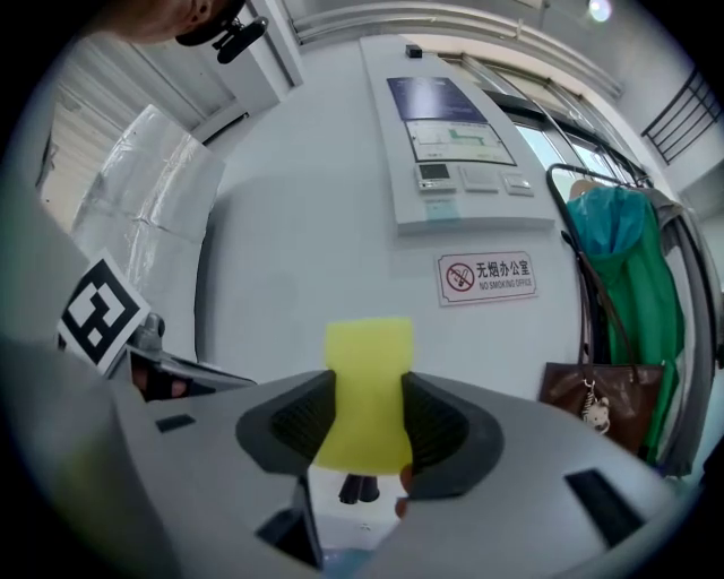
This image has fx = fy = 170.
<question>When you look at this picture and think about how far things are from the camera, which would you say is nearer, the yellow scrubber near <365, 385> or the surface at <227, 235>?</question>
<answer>The yellow scrubber near <365, 385>.</answer>
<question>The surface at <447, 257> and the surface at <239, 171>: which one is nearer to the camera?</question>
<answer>The surface at <447, 257>.</answer>
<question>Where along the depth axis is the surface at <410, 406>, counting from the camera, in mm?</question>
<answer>Approximately 92 mm.</answer>
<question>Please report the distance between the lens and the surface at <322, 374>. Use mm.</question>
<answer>Approximately 103 mm.</answer>
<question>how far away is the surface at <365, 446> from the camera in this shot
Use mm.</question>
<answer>Approximately 91 mm.</answer>
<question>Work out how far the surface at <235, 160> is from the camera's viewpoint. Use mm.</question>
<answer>Approximately 594 mm.</answer>
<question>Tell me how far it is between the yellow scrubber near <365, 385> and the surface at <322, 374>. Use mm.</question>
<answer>Approximately 29 mm.</answer>
